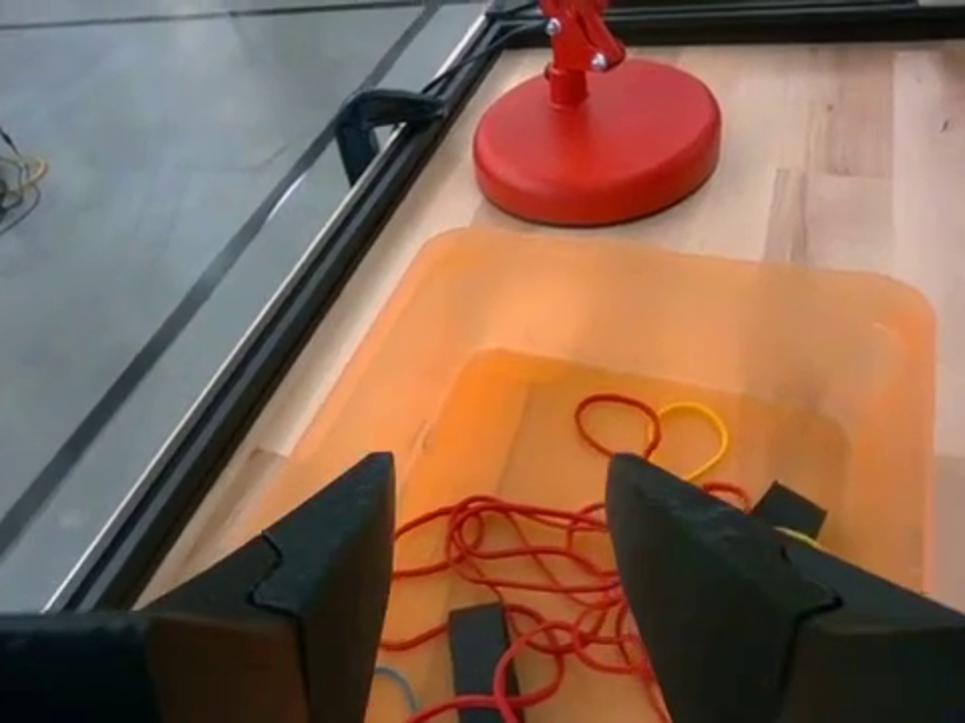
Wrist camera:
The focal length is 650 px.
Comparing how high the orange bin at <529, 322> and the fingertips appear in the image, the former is higher.
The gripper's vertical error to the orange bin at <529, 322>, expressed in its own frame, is 0.029 m down.
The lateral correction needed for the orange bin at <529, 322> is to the right.
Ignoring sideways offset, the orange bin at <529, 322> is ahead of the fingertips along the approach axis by 0.199 m.
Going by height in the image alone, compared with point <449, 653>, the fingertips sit higher.
